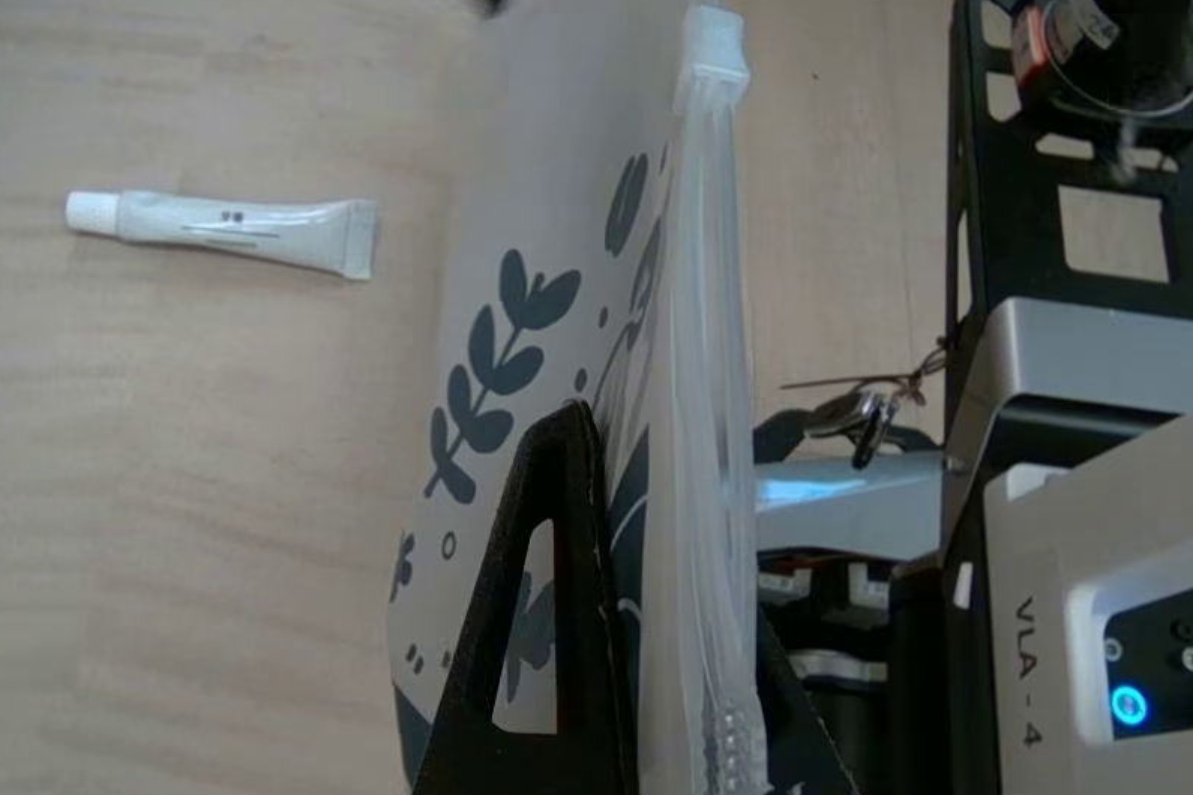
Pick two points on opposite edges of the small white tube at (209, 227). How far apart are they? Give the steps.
Actual span ≈ 7.6 cm
Endpoints: (66, 215), (374, 241)
Span in pixels = sqrt((374 - 66)^2 + (241 - 215)^2) = 309 px
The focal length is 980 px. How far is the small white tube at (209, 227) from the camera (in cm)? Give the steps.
Distance = focal length * actual span / span in pixels = 980 * 7.6 / 309 = 24.1 cm
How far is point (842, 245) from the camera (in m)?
1.181
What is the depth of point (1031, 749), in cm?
39.4
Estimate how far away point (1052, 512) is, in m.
0.401
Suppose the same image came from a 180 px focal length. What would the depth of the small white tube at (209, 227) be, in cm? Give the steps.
Distance = focal length * actual span / span in pixels = 180 * 7.6 / 309 = 4.4 cm
